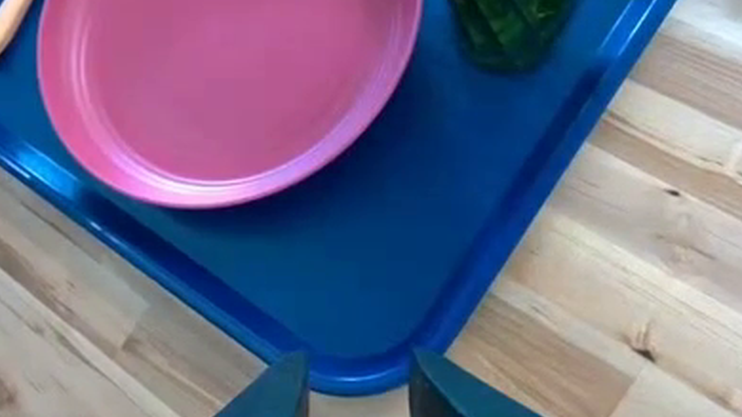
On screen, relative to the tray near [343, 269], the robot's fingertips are lower.
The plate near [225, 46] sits 34.6cm from the gripper's fingertips.
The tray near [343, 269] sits 26.1cm from the gripper's fingertips.
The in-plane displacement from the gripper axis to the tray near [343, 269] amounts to 1.0cm to the right and 7.4cm down.
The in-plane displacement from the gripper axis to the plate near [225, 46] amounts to 6.6cm to the left and 5.1cm up.
